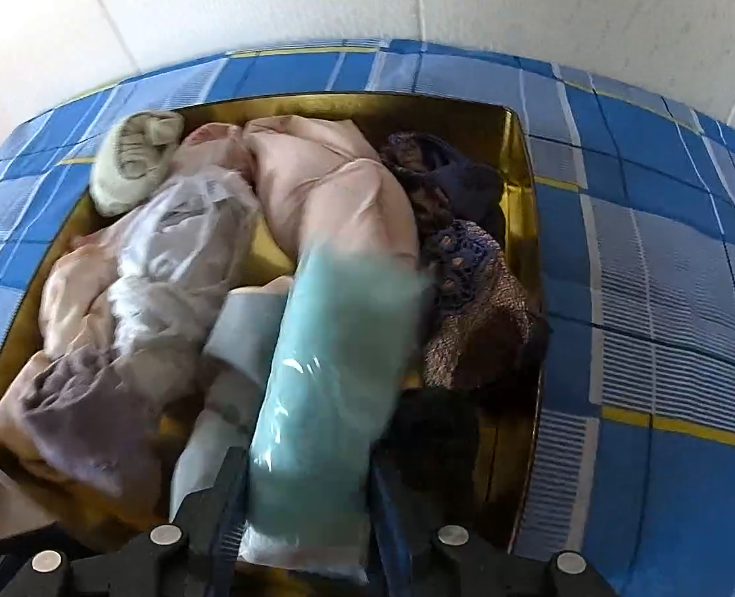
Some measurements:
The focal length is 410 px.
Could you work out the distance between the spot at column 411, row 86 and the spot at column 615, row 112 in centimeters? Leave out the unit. 21.2
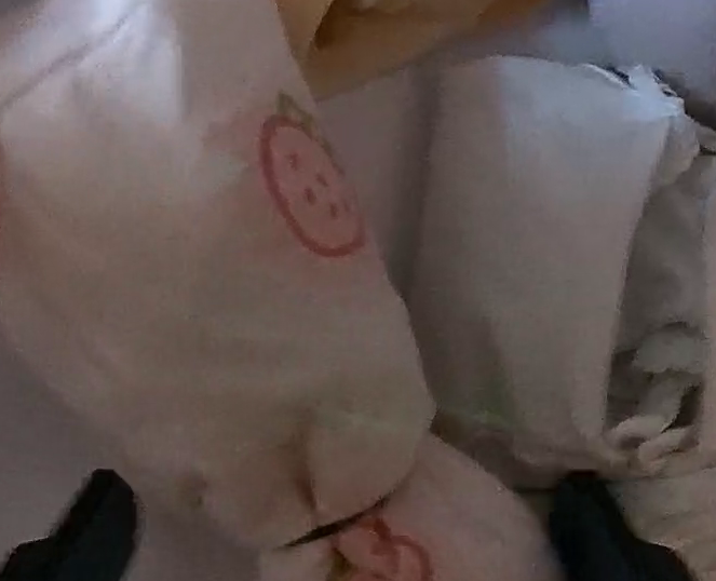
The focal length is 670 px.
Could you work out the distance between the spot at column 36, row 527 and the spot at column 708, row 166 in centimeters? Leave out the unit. 12.0
